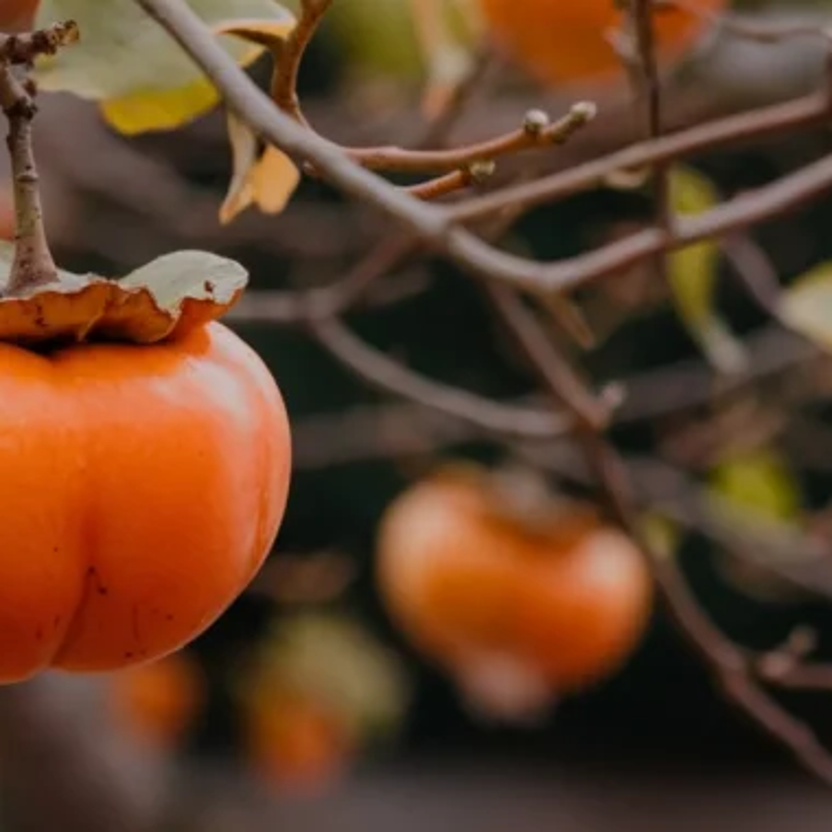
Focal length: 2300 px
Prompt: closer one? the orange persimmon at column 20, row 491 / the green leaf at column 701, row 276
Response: orange persimmon

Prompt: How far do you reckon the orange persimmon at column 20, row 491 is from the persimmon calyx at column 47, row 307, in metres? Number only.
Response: 0.029

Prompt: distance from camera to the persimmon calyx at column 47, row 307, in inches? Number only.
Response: 13.0

